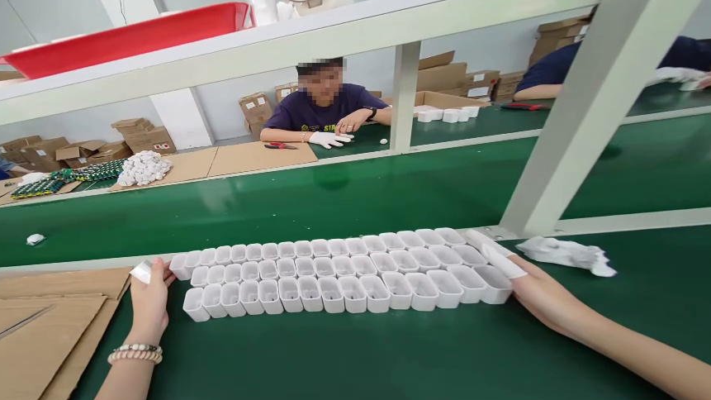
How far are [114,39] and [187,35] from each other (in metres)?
0.09

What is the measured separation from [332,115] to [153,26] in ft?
3.35

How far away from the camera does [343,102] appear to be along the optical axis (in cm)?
117.1

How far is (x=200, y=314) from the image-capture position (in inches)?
13.63

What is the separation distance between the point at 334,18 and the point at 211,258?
0.48 metres

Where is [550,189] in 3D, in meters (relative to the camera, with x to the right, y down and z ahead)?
(0.240, -0.025, 0.496)

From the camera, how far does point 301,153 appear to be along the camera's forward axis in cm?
94.9

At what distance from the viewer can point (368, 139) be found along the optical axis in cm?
103.4

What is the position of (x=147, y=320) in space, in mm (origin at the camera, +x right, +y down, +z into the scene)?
(-264, 219, 295)

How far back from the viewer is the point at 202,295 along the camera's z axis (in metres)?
0.35

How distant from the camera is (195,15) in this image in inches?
9.33

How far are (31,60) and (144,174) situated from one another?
2.217 ft

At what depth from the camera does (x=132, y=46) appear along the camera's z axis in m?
0.22

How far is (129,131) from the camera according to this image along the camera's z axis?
268.4 centimetres

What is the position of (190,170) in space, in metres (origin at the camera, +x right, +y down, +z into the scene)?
(-0.579, -0.135, 0.830)

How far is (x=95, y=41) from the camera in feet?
0.65
